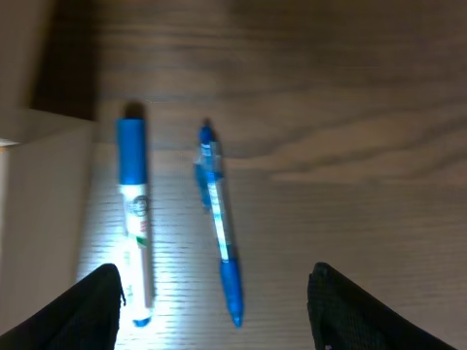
how far ahead of the gripper tips is the blue pen at [208, 166] along its axis
=> 10.5 centimetres
The blue pen at [208, 166] sideways from the fingers: how far?
=> left by 0.3 centimetres
